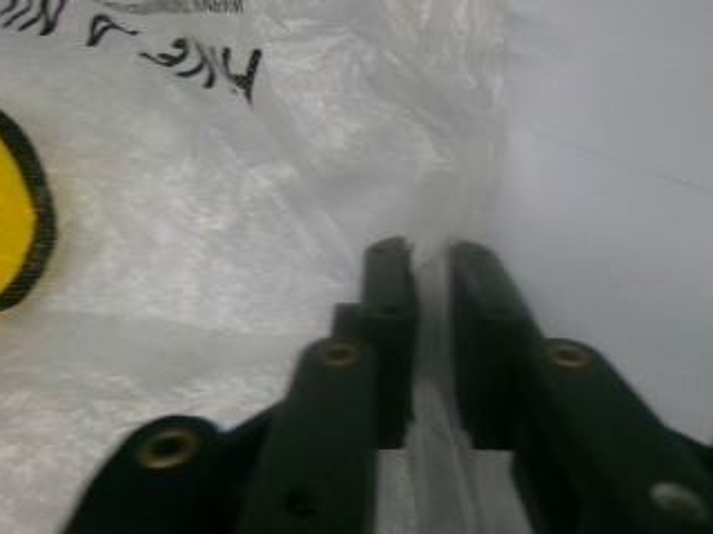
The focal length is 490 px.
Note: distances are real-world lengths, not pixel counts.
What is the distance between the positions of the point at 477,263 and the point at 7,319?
0.101 meters

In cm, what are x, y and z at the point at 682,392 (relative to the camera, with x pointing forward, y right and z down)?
(10.3, 7.3, 2.8)

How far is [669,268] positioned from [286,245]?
95 millimetres

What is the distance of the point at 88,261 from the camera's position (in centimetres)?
11.6

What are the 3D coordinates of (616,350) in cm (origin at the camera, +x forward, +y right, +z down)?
(10.8, 6.0, 1.9)

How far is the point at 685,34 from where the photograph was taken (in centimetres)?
15.3

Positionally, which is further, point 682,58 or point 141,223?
point 682,58

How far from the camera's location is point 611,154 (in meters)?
0.133

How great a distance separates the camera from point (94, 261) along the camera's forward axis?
116 mm

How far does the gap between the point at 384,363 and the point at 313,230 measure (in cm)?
5.1

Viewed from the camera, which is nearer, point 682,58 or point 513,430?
point 513,430

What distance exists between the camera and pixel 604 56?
0.151m

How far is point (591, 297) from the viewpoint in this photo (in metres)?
0.114

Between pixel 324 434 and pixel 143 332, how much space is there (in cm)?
6.7

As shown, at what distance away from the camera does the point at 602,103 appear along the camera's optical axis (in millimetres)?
142

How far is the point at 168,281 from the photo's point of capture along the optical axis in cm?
11.4

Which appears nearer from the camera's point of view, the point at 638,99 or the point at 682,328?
the point at 682,328
